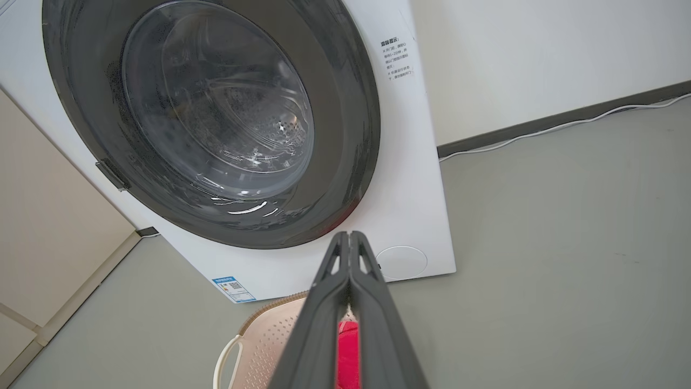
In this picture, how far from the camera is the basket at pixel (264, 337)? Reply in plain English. The distance from the camera to the basket at pixel (264, 337) is 0.511m.
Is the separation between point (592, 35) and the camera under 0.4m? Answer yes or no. No.
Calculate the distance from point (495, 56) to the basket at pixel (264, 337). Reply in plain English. Straight-line distance, point (495, 56) to the basket at pixel (264, 337): 0.864m.
